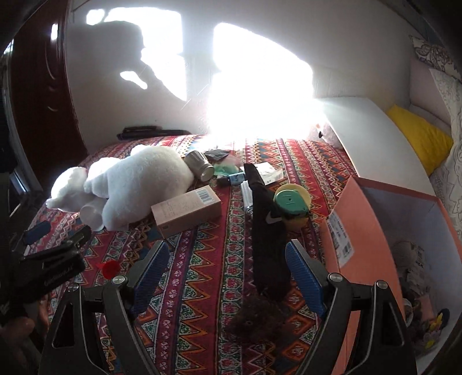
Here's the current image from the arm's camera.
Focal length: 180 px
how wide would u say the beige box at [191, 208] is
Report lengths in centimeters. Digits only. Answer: 6.0
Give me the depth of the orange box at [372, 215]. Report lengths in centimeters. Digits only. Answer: 15.2
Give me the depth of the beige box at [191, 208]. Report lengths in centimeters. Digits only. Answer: 29.0
